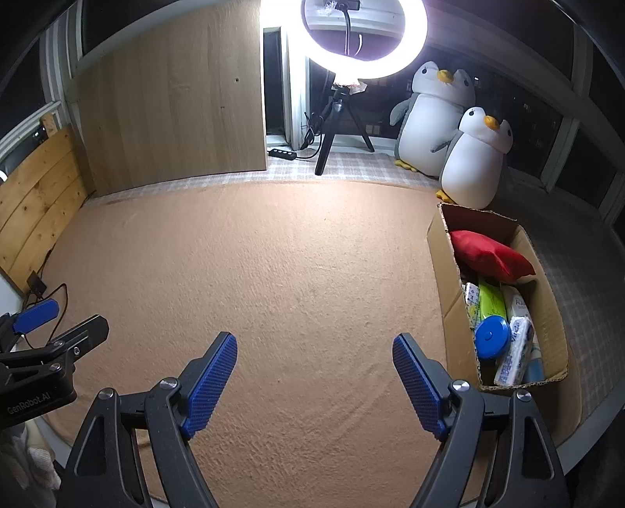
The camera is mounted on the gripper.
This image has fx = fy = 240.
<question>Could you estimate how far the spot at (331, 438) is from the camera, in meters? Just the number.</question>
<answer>0.190</answer>
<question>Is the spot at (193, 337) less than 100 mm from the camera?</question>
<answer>No</answer>
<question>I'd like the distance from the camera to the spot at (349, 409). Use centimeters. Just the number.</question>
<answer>20.8</answer>
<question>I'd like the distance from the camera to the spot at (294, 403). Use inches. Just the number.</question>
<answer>8.4</answer>
